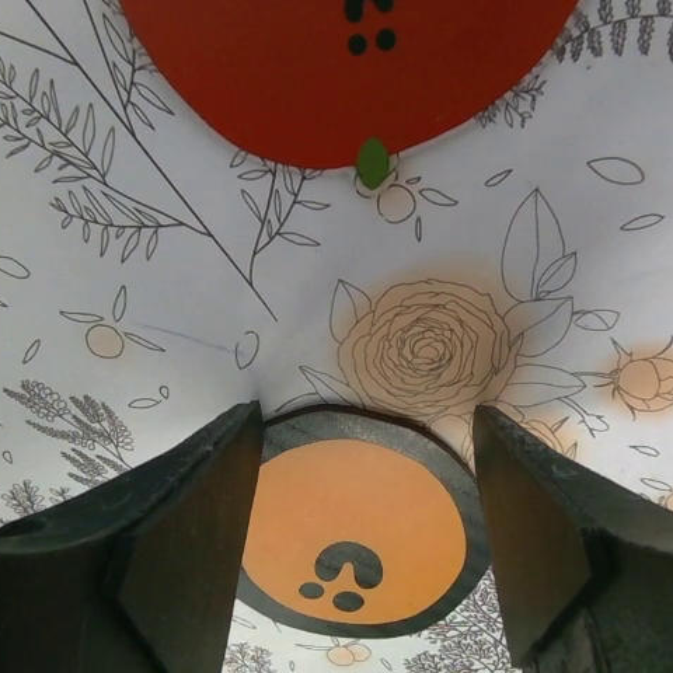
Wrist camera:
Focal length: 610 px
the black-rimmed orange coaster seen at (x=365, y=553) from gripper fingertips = 0.051 m.
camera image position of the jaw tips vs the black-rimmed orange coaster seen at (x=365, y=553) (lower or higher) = Higher.
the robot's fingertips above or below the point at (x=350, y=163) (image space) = Below.
